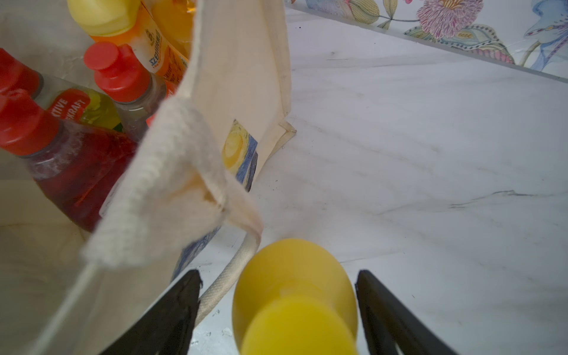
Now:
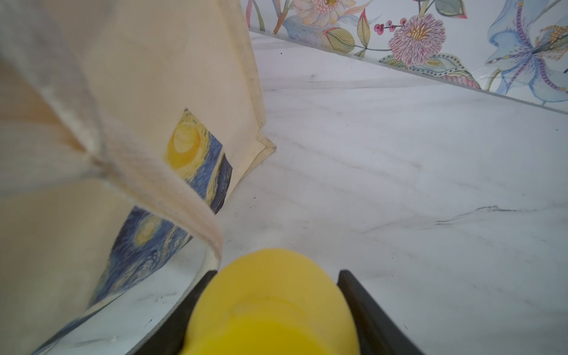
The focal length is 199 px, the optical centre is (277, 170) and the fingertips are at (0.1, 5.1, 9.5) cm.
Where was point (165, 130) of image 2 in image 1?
[220, 142]
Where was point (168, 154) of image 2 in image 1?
[222, 160]
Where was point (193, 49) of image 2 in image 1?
[240, 67]
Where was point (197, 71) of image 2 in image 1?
[242, 85]
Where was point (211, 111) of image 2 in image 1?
[250, 115]
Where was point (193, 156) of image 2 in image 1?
[237, 157]
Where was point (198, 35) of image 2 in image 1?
[244, 52]
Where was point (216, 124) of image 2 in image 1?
[253, 124]
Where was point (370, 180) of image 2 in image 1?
[388, 163]
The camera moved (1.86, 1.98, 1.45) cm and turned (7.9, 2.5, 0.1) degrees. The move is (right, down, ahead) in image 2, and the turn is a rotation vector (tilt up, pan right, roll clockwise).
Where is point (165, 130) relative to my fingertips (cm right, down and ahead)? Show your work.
Match in image 1: (220, 142)
Lens distortion: small
Without the rotation = (220, 142) rotated by (-7.9, -2.5, -0.1) degrees = (211, 170)
Disparity in x = 211 - 165 = 46 px
Pixels from centre = 211 - 277 = -66 px
Depth = (focal length * move right - pixels from centre * move ahead) / disparity = (199 * 1.86 - (-66) * 1.45) / 46 = (370.14 - (-95.7)) / 46 = 465.84 / 46 = 10.1 cm
Right of the camera = (x - centre x) * depth / focal length = (165 - 277) * 10.1 / 199 = -5.7 cm
Down from the camera = (y - centre y) * depth / focal length = (130 - 170) * 10.1 / 199 = -2.0 cm
Offset = (right, down, depth) - fingertips = (-5.7, -2.0, 10.1) - (0.1, 5.1, 9.5) = (-5.8, -7.1, 0.6) cm
Between the fingers? no
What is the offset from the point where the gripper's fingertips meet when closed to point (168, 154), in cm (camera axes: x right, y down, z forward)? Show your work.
Match in image 1: (222, 160)
Lens distortion: small
Without the rotation = (222, 160) rotated by (-7.9, -2.5, -0.1) degrees = (212, 188)
Disparity in x = 212 - 168 = 44 px
Pixels from centre = 212 - 277 = -65 px
Depth = (focal length * move right - pixels from centre * move ahead) / disparity = (199 * 1.86 - (-65) * 1.45) / 44 = (370.14 - (-94.25)) / 44 = 464.39 / 44 = 10.6 cm
Right of the camera = (x - centre x) * depth / focal length = (168 - 277) * 10.6 / 199 = -5.8 cm
Down from the camera = (y - centre y) * depth / focal length = (154 - 170) * 10.6 / 199 = -0.9 cm
Offset = (right, down, depth) - fingertips = (-5.8, -0.9, 10.6) - (0.1, 5.1, 9.5) = (-5.9, -6.0, 1.1) cm
Between the fingers? no
